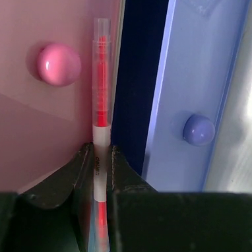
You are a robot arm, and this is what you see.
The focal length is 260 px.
[request] Please tell me whether the spot at x=130, y=175 or the spot at x=173, y=93 is farther from the camera.
[reply] the spot at x=173, y=93
[request] Is the spot at x=187, y=111 further away from the camera than the red pen seen at x=101, y=94? (yes/no)
[reply] yes
[request] Estimate how far from the lens the spot at x=158, y=165 is.
[reply] roughly 6.0 inches
[request] I'm checking: the spot at x=149, y=144 further than 10 inches from the camera? (yes/no)
[reply] no
[request] How far back from the lens is the spot at x=203, y=193?
[reply] roughly 1.4 inches
